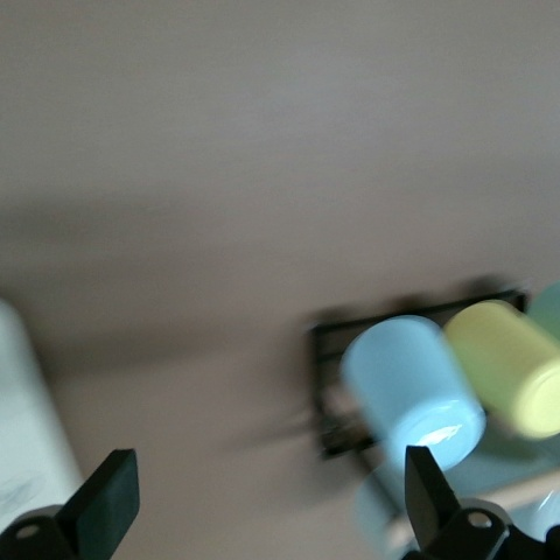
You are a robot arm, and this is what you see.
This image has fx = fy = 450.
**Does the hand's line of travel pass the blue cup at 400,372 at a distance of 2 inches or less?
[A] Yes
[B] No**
B

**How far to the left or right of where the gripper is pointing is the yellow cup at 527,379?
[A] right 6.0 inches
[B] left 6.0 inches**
A

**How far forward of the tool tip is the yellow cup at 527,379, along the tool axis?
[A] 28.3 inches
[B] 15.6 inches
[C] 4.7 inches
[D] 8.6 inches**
C

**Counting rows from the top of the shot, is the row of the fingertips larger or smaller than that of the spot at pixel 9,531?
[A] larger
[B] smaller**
B

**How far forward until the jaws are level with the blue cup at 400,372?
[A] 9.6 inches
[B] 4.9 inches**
B

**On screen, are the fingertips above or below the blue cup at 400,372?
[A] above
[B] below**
B

